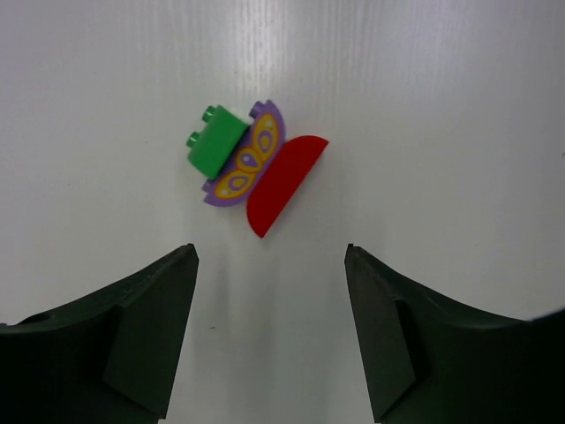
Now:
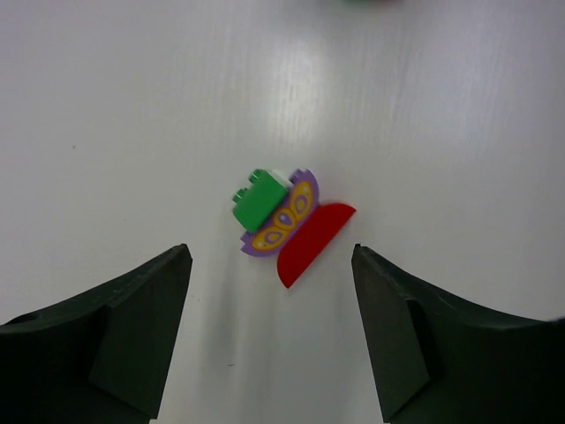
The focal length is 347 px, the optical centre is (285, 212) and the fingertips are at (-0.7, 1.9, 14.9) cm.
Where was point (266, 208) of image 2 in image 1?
[225, 150]
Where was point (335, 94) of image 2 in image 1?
[293, 9]
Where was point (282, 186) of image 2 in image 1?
[242, 123]
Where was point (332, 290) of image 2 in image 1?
[311, 234]
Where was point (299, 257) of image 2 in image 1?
[271, 201]
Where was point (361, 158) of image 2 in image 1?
[329, 82]
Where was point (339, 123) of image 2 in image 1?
[300, 43]
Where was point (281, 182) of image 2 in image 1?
[240, 118]
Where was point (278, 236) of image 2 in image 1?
[243, 180]
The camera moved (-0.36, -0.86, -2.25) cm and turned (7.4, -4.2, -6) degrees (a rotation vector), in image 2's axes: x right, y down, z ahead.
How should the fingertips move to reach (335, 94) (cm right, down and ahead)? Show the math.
Same point in image 1: (293, 9)
Lens distortion: small
Corrected for the turn = (293, 9) rotated by (-7.4, 4.2, 6) degrees = (335, 67)
Parallax in y = 67 - 94 = -27 px
Pixels from centre = 67 - 212 = -145 px
Depth = (focal length * move down - pixels from centre * move ahead) / parallax = (347 * (-0.86) - (-145) * (-2.25)) / (-27) = (-298.42 - 326.25) / (-27) = -624.67 / (-27) = 23.1 cm
Right of the camera = (x - centre x) * depth / focal length = (335 - 285) * 23.1 / 347 = 3.3 cm
Down from the camera = (y - centre y) * depth / focal length = (94 - 212) * 23.1 / 347 = -7.9 cm
Offset = (right, down, depth) - fingertips = (3.3, -7.9, 23.1) - (-0.7, 1.9, 14.9) = (4.0, -9.8, 8.2) cm
Between the fingers? no
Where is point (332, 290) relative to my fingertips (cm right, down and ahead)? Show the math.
Same point in image 1: (311, 234)
Lens distortion: small
Corrected for the turn = (311, 234) rotated by (-7.4, 4.2, 6) degrees = (333, 284)
Parallax in y = 284 - 290 = -6 px, too small to triangulate
Depth by eye ≈ 24.0 cm
Right of the camera = (x - centre x) * depth / focal length = (332 - 285) * 24.0 / 347 = 3.3 cm
Down from the camera = (y - centre y) * depth / focal length = (290 - 212) * 24.0 / 347 = 5.4 cm
Offset = (right, down, depth) - fingertips = (3.3, 5.4, 24.0) - (-0.7, 1.9, 14.9) = (4.0, 3.5, 9.1) cm
Between the fingers? no
